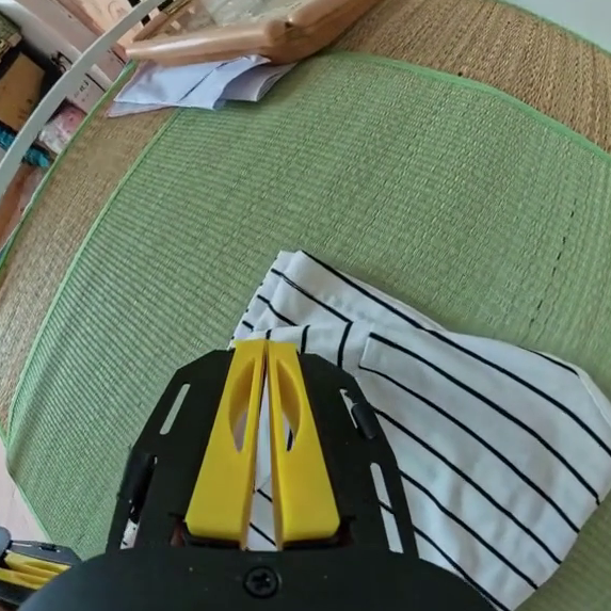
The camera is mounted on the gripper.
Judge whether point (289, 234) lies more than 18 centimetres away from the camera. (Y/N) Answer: Y
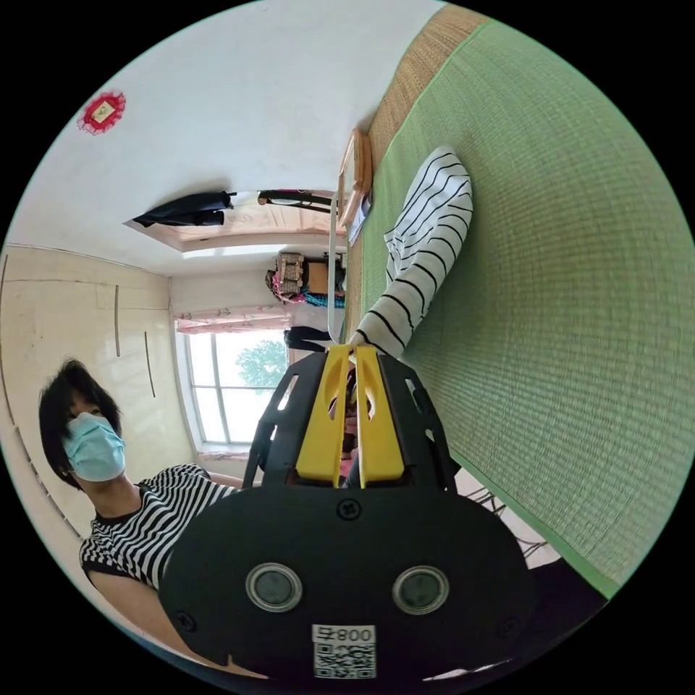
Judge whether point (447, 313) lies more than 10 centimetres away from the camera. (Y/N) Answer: Y
